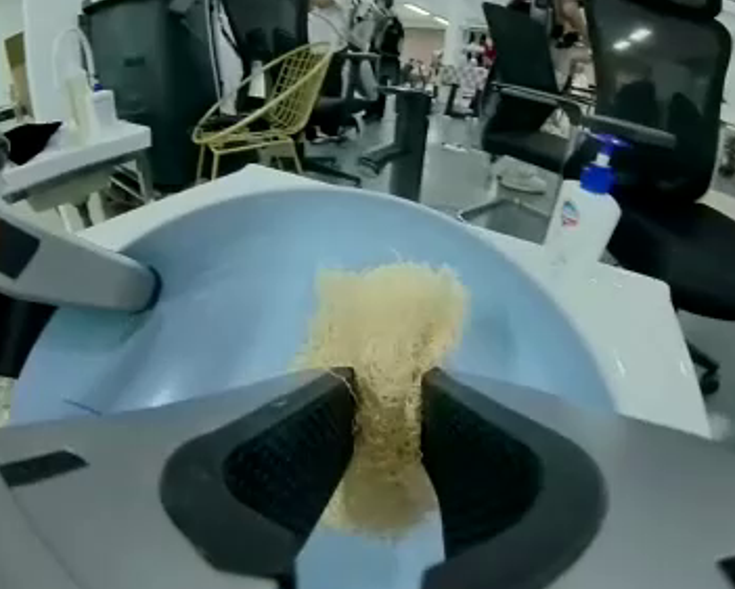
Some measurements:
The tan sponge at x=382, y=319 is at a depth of 10.8 centimetres.
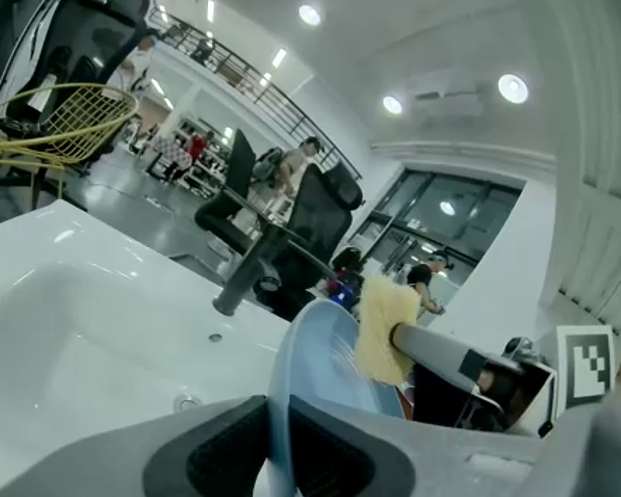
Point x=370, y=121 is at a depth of 605.8 centimetres.
